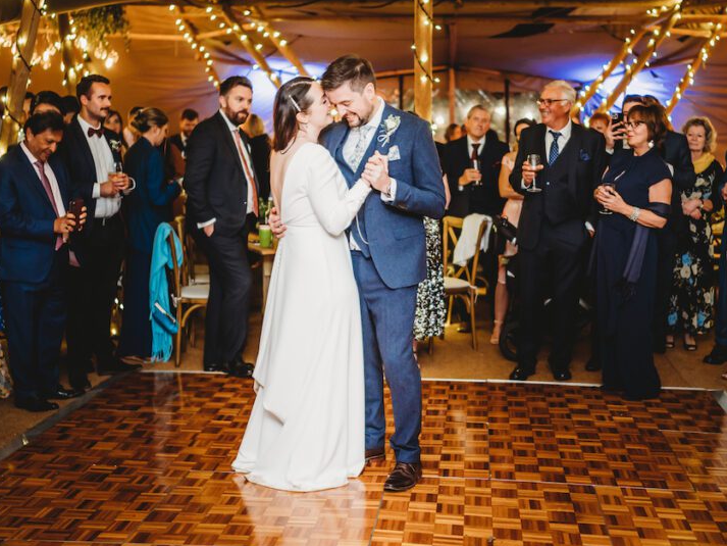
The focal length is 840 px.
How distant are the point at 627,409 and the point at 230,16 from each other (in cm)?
735

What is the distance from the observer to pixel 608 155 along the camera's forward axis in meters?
5.37

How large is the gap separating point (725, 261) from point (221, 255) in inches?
125

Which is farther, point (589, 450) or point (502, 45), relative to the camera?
point (502, 45)

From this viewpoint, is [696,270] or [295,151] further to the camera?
[696,270]

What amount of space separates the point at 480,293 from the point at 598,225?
5.69ft

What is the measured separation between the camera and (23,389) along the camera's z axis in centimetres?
459

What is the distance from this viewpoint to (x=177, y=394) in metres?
4.84

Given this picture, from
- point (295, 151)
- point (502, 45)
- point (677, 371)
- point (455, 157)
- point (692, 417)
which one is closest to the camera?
point (295, 151)

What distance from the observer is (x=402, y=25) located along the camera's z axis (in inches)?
419

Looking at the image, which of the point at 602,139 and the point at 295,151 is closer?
the point at 295,151

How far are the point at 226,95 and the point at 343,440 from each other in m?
2.41

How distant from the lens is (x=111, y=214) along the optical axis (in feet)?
16.7

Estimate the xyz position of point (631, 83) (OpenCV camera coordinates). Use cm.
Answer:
(393, -278, 1217)

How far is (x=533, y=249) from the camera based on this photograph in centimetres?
505

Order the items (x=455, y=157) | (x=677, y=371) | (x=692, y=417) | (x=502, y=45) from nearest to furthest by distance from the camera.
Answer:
(x=692, y=417) → (x=677, y=371) → (x=455, y=157) → (x=502, y=45)

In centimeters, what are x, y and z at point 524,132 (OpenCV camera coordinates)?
(98, -85, 506)

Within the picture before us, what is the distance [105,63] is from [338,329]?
27.2 feet

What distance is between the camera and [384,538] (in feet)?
9.95

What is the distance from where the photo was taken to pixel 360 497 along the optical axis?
3.38 meters

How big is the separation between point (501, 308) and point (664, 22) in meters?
5.56

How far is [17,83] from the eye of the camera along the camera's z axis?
4.85m

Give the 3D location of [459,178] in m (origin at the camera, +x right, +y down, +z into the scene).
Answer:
(0.77, -0.76, 6.69)
